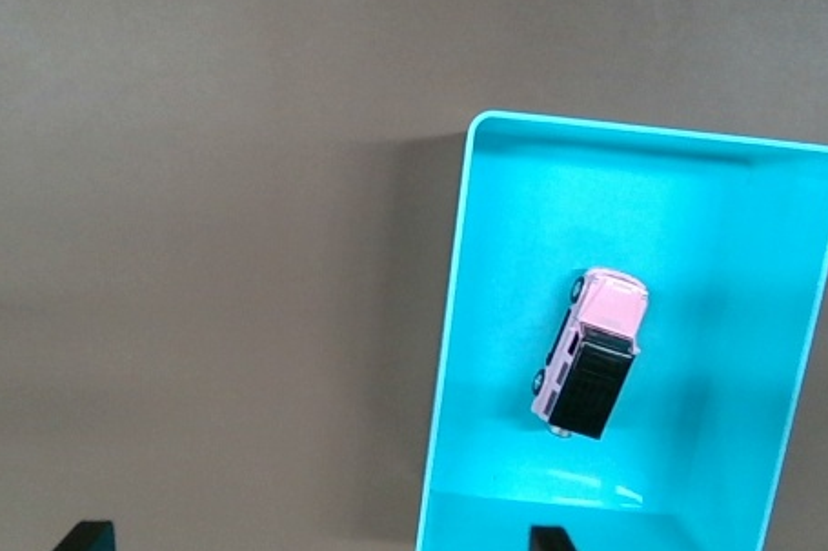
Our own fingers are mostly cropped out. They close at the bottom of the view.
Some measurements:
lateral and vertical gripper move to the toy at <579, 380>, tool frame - 16 cm to the right, 5 cm down.
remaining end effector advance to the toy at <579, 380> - 35 cm.
